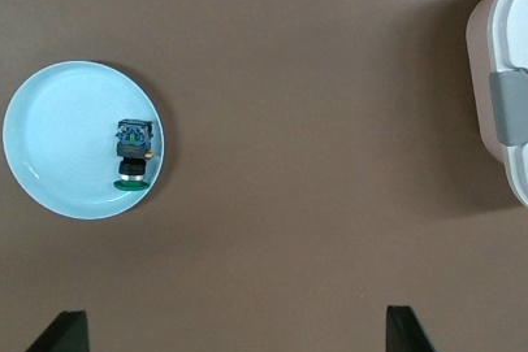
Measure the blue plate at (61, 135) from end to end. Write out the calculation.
Physical size ≈ 18.1 cm
Endpoints: (3, 140), (163, 140)
Size in the image = 163 − 3 = 160 px
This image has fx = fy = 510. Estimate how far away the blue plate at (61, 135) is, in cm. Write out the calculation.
Depth = focal length × physical size ÷ size in the image = 510 × 18.1 ÷ 160 = 57.7 cm
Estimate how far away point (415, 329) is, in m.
0.132
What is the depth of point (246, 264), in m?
0.611
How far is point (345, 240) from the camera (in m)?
0.604
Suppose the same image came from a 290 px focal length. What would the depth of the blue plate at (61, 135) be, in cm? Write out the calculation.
Depth = focal length × physical size ÷ size in the image = 290 × 18.1 ÷ 160 = 32.8 cm
